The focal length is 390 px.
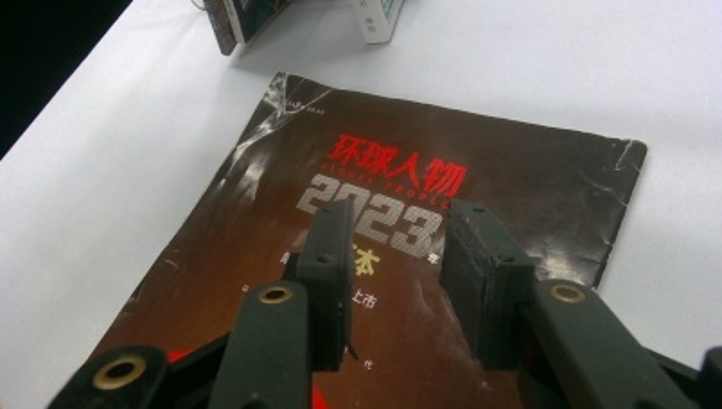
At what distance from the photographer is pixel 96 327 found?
232 millimetres

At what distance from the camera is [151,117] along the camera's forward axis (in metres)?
0.32

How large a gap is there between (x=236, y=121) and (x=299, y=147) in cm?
7.1

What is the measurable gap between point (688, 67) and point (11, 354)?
0.41 metres

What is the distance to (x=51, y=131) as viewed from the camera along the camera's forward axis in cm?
37.5

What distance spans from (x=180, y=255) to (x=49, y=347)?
104 millimetres

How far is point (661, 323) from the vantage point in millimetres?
133

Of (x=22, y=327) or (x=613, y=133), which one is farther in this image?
(x=22, y=327)

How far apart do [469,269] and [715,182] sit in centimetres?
12.8

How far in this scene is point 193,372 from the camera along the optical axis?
6.3 centimetres

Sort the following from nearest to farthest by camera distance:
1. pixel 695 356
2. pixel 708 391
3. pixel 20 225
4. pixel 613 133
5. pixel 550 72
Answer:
pixel 708 391
pixel 695 356
pixel 613 133
pixel 550 72
pixel 20 225

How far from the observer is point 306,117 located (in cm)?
24.2

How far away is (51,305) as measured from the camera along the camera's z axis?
0.26 m

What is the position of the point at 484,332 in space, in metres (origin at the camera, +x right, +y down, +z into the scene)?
(0.025, 0.026, 0.078)

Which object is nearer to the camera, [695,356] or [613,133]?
[695,356]

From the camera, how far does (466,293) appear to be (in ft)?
0.29

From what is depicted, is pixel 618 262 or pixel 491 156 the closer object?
pixel 618 262

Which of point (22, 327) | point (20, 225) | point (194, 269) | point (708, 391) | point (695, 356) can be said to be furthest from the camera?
point (20, 225)

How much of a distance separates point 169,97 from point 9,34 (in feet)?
2.95

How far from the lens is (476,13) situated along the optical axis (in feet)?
0.77

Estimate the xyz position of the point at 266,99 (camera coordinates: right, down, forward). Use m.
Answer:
(-0.061, -0.068, 0.255)

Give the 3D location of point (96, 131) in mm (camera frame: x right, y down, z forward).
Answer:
(-233, -64, 343)

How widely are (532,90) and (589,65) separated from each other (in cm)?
2.9
